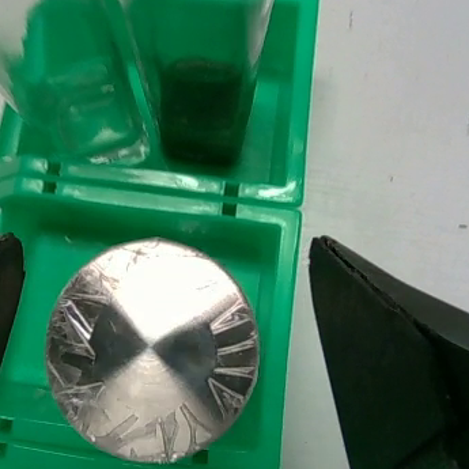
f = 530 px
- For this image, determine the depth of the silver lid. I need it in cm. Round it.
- 17 centimetres
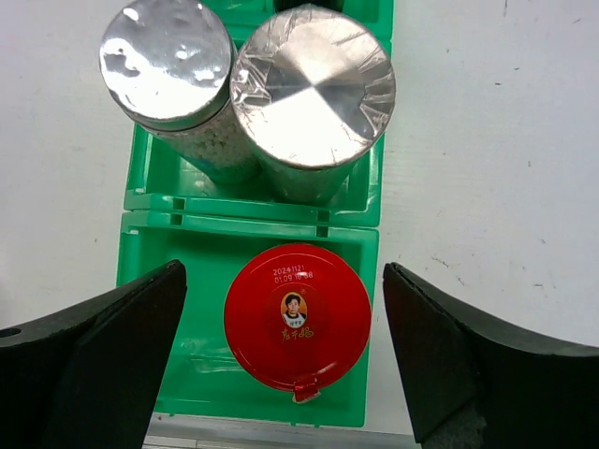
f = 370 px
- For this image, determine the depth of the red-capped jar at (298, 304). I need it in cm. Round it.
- 16 centimetres
